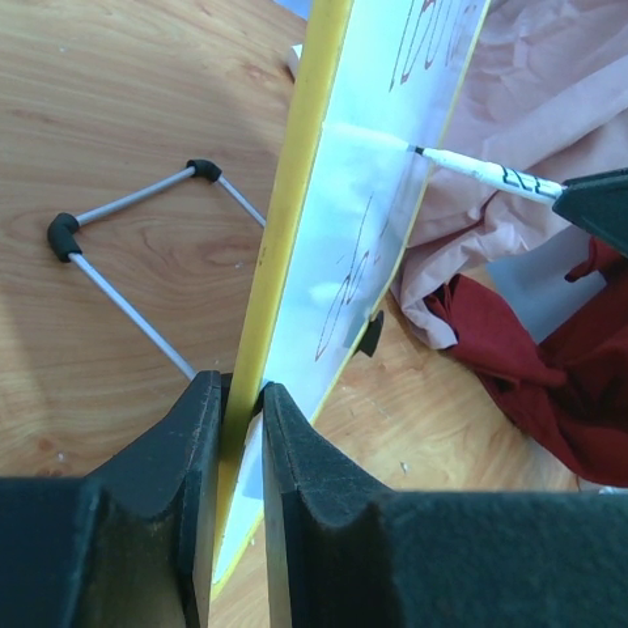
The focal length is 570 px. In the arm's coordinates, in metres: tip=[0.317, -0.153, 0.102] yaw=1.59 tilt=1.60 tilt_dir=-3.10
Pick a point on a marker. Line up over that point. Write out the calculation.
Marker: at (537, 189)
Going straight down, the gripper lands at: (241, 390)
Error right in the picture ≈ 0.115 m
Error up in the picture ≈ 0.129 m
Picture right, in the arm's axes = (cos(yaw), sin(yaw)) = (cos(1.59), sin(1.59)) = (-0.019, 1.000)
Picture up, in the arm's axes = (-sin(yaw), cos(yaw)) = (-1.000, -0.019)
Move = error right × picture right + error up × picture up = 0.115 × (-0.019, 1.000) + 0.129 × (-1.000, -0.019) = (-0.131, 0.113) m
Target = tip + move = (0.317, -0.153) + (-0.131, 0.113) = (0.186, -0.040) m
Distance to move = √((-0.131)² + 0.113²) = 0.173 m
Lined up before moving (within 0.02 m)? 0.173 ≥ 0.02, so no
